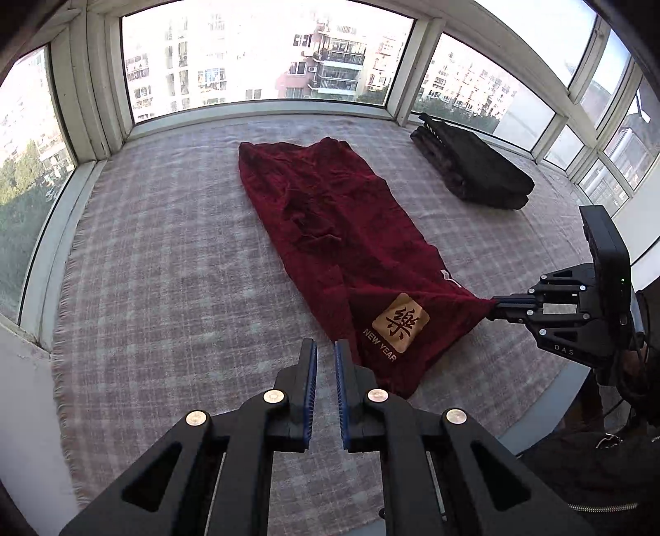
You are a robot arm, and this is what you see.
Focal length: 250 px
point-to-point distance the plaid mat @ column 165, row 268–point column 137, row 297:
5 cm.
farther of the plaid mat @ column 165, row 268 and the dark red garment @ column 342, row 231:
The dark red garment.
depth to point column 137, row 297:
23 cm.
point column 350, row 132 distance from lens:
48 cm.
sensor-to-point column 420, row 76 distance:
43 cm.
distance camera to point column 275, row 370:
23 cm.
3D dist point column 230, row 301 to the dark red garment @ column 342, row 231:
16 cm.
